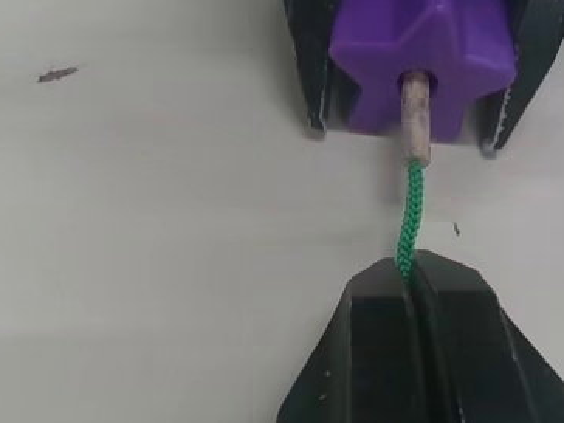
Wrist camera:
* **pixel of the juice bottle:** Can't see any juice bottle
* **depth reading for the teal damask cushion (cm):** Teal damask cushion not found
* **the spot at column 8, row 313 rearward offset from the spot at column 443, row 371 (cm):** 3.1
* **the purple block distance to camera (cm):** 9.4
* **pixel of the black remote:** Not in view
